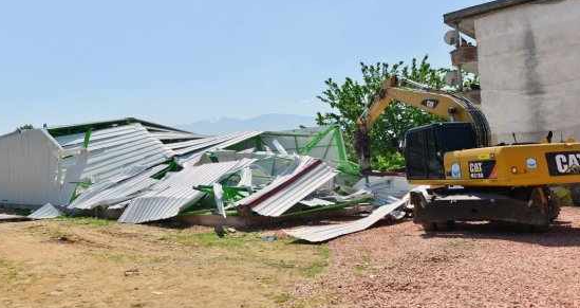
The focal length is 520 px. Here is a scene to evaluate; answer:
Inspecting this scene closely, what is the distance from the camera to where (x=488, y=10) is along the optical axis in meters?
21.4

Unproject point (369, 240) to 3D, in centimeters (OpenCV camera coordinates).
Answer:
(154, 168, 1012)

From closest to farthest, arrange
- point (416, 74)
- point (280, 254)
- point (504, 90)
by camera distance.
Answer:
point (280, 254) → point (504, 90) → point (416, 74)

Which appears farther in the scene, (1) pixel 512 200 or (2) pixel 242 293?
(1) pixel 512 200

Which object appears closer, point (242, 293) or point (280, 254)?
point (242, 293)

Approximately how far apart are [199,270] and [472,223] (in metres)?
6.98

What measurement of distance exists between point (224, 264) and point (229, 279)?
49.2 inches

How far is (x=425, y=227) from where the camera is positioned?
36.2ft

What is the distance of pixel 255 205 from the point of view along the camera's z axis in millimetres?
12925

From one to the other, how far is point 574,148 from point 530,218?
1.48 metres

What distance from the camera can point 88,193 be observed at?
1833cm

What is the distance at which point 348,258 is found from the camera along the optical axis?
8.28 meters

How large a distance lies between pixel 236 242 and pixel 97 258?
9.59 feet

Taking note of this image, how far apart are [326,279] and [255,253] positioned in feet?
9.73

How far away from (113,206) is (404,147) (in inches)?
366

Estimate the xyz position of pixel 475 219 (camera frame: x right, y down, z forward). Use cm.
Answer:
(364, 128, 1028)

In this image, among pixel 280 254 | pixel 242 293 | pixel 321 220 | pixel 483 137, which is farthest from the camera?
pixel 321 220

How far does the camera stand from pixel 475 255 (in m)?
7.94

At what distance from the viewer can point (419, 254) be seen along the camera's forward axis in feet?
26.6

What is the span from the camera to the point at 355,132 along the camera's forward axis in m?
15.1

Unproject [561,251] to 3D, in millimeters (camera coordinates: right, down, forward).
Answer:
(4161, 1490, 8098)

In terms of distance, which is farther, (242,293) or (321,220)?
(321,220)

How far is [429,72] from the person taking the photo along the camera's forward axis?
37.2 meters
